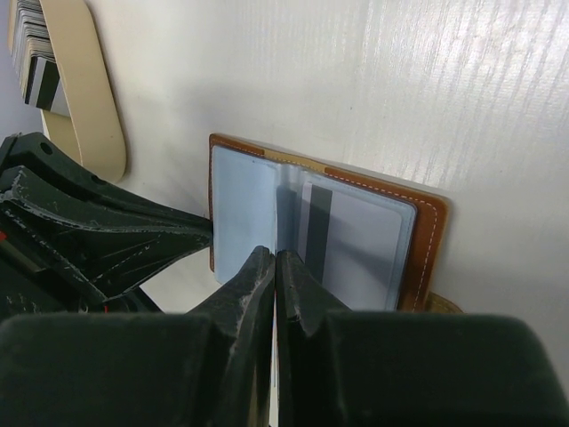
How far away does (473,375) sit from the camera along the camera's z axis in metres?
0.030

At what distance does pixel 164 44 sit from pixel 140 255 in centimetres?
15.4

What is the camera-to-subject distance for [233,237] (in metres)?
0.227

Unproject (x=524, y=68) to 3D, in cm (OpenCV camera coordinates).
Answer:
(7.6, -4.5, 10.8)

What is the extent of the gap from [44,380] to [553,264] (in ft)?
0.451

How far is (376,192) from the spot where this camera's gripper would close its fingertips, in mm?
51

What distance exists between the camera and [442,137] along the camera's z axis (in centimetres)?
13.0

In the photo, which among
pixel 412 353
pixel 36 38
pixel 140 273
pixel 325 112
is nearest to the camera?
pixel 412 353

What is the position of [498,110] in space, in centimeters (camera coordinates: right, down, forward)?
(7.2, -3.3, 11.5)

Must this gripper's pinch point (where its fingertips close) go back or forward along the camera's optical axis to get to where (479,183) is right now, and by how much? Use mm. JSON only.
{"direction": "back", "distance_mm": 25}

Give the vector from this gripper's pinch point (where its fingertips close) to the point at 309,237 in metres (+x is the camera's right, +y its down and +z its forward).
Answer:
(0.017, -0.005, 0.031)

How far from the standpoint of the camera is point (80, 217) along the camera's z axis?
18.9 cm

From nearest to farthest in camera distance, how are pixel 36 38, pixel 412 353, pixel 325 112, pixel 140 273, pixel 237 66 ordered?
pixel 412 353, pixel 325 112, pixel 237 66, pixel 140 273, pixel 36 38

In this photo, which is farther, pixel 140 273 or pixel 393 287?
pixel 140 273

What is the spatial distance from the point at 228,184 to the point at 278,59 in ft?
0.264

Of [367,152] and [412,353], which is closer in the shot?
[412,353]

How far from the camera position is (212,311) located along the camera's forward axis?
7.7 centimetres

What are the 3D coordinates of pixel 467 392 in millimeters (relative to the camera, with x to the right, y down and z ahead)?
(16, 15, 29)

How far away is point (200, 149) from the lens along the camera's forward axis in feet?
0.811

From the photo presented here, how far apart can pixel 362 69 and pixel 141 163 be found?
9.40 inches

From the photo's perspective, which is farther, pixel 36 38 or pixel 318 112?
pixel 36 38

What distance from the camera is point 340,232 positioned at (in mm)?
167

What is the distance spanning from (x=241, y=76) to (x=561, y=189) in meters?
0.162

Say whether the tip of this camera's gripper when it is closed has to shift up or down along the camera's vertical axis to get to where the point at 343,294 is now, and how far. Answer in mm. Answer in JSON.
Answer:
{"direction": "down", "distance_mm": 22}

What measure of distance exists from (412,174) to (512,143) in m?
0.036

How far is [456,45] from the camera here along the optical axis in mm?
120

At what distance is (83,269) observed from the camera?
0.678 feet
